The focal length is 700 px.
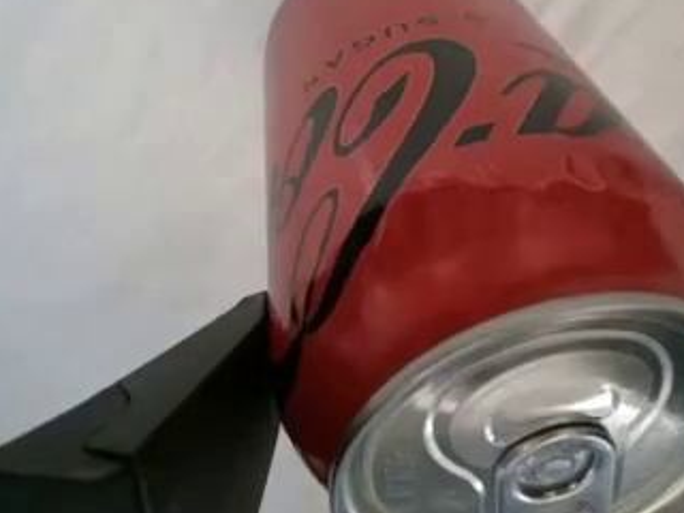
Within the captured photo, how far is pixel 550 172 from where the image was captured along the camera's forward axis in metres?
0.082

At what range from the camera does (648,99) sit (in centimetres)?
18.4

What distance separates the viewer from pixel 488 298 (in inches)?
2.97

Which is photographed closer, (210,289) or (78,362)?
(210,289)

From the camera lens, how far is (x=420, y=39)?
11.2 centimetres

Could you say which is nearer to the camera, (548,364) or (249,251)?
(548,364)

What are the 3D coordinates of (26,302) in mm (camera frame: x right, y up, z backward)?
(-100, -14, -238)

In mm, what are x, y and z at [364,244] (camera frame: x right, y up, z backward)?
(3, 2, -86)

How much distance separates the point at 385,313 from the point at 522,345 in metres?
0.016

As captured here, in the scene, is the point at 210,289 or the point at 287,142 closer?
the point at 287,142

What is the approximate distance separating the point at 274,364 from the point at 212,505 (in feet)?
0.064

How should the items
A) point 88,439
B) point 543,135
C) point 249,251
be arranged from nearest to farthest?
point 88,439, point 543,135, point 249,251

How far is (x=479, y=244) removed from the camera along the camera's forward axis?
7.9 centimetres

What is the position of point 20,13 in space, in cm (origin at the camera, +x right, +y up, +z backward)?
(-8.1, 6.2, -18.4)

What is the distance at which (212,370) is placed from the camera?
0.080m

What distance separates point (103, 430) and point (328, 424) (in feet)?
0.088

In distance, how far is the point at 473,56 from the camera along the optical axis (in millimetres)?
104

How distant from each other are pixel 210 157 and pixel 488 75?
12.0 cm

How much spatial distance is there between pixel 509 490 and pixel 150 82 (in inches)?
5.80

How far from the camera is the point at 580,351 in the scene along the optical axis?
0.078 metres

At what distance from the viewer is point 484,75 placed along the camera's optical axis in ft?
0.325

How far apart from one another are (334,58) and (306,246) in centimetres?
4.3

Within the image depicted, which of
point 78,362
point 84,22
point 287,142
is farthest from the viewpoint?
point 78,362
